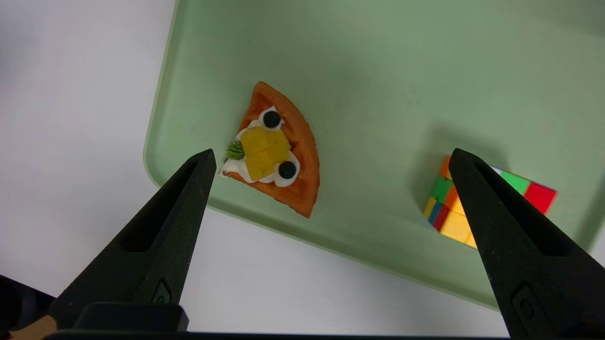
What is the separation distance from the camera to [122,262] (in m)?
0.069

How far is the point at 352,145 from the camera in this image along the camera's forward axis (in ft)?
0.865

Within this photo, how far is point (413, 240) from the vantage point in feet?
0.874

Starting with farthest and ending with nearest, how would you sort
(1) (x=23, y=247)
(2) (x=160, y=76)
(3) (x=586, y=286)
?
(1) (x=23, y=247) → (2) (x=160, y=76) → (3) (x=586, y=286)

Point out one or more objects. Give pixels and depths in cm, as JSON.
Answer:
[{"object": "waffle", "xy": [276, 151], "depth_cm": 22.0}]

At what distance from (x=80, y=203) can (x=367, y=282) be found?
0.985 feet

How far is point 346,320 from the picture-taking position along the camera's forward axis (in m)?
0.286

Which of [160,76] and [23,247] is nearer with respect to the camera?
[160,76]

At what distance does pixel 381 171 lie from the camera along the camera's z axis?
263mm

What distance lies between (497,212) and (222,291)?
0.911 ft

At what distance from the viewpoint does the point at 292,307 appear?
0.293 meters

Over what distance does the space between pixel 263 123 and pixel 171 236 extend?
159mm

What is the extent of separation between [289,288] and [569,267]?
251mm

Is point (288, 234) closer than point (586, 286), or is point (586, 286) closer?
point (586, 286)

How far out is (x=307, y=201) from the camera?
0.243 meters

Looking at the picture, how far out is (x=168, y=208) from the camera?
89 mm

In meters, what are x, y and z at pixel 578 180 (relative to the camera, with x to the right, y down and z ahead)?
(0.217, 0.006, 0.241)

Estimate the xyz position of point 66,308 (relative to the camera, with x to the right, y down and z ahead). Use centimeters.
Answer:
(-4.6, 2.6, 5.9)
